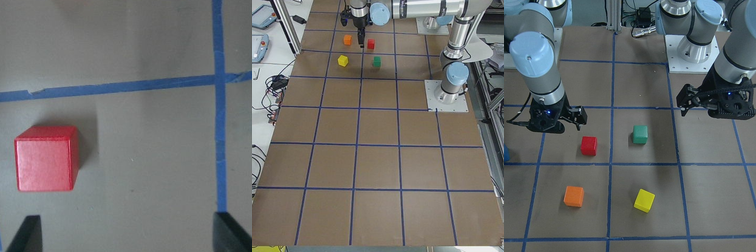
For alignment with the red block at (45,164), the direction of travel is left.
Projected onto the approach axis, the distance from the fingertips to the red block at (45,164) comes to 8 cm.
